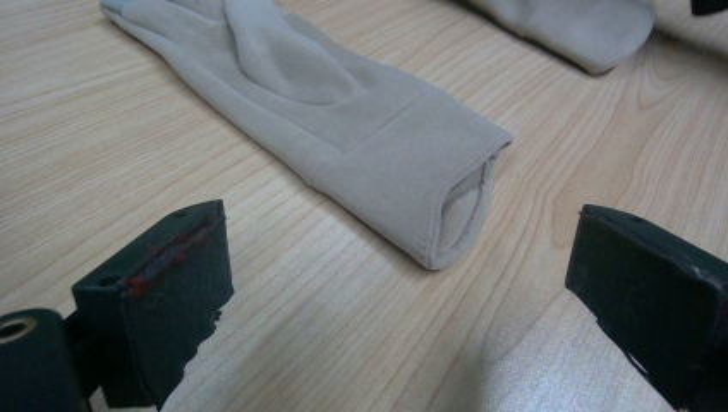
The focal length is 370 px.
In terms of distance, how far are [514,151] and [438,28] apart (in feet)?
0.40

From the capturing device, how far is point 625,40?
0.24 meters

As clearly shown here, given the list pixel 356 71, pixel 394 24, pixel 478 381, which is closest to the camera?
pixel 478 381

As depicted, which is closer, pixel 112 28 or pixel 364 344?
pixel 364 344

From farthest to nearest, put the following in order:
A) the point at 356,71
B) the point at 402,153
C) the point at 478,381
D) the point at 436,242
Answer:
the point at 356,71 > the point at 402,153 > the point at 436,242 > the point at 478,381

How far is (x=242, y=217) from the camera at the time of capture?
5.47 inches

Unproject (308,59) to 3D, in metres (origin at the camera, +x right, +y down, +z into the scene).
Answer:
(-0.030, -0.079, 0.199)

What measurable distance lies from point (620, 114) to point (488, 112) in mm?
78

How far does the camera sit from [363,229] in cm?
14.1

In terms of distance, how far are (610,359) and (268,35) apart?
212mm

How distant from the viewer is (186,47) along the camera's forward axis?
0.20 metres

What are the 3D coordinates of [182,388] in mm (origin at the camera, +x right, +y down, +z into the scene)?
(-50, 50, 101)

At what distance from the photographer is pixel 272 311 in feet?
0.39

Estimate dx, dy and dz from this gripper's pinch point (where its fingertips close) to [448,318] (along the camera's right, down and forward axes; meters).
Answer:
(0.018, 0.029, 0.008)

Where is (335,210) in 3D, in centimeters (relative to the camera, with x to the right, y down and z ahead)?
(-1.1, 0.1, 14.5)

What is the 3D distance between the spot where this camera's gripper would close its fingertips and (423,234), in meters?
0.03

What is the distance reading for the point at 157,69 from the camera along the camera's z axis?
193mm

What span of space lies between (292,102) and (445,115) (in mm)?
75

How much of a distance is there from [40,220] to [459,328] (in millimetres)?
149

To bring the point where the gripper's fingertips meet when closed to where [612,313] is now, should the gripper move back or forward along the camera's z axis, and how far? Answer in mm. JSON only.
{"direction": "back", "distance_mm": 34}

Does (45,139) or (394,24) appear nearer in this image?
(45,139)

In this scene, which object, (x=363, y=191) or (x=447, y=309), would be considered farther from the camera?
(x=363, y=191)

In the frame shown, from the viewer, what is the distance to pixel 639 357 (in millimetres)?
72

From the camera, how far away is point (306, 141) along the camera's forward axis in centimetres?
16.5

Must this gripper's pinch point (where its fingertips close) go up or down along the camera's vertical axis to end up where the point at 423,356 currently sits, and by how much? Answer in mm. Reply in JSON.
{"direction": "down", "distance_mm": 38}

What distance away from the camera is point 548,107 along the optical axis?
20.3 centimetres

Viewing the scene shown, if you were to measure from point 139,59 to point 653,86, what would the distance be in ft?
0.98
